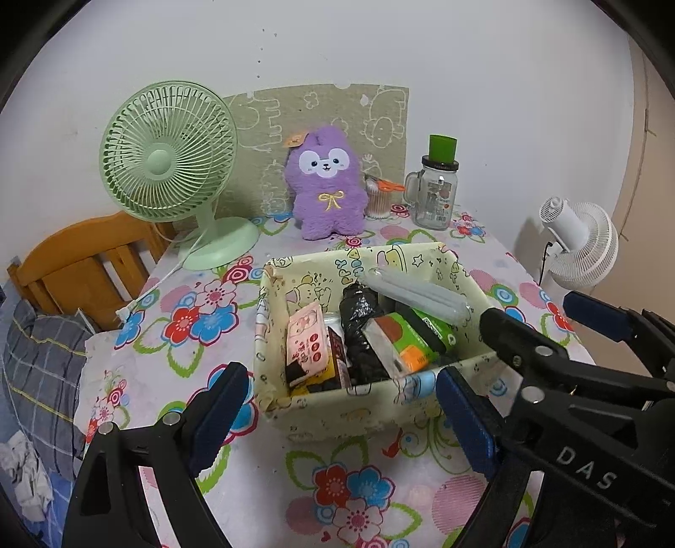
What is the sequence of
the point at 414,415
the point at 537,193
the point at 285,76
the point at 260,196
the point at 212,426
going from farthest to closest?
1. the point at 537,193
2. the point at 260,196
3. the point at 285,76
4. the point at 414,415
5. the point at 212,426

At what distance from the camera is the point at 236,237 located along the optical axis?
449 mm

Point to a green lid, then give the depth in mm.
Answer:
[442, 149], 385 mm

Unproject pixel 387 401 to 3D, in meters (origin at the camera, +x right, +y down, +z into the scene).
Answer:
(0.029, 0.065, 0.148)

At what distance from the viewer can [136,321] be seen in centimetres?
32.0

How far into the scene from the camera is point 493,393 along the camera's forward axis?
23.2cm

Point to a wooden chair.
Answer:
[85, 261]

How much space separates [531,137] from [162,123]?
829 mm

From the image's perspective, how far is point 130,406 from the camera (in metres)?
0.217

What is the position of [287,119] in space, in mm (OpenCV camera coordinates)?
(-106, -351, 424)

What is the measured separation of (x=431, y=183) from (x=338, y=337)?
0.353 metres

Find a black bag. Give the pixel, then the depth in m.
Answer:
(359,321), 0.230 m

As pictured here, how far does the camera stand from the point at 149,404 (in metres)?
0.224

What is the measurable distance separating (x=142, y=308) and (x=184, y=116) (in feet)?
1.002

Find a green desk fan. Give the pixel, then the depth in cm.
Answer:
(165,155), 23.8 cm

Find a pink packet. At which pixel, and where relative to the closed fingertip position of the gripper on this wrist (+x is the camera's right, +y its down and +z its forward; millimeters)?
[307,342], offset (-28, 6, 91)

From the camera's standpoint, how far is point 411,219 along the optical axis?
0.520m

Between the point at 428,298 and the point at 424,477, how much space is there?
0.162 meters

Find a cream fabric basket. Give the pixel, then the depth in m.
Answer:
(270, 321), 0.204 m

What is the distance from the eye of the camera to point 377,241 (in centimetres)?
45.3

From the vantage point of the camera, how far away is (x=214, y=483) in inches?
6.78

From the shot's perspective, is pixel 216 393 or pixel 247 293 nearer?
pixel 216 393

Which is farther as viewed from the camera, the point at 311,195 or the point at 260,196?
the point at 260,196
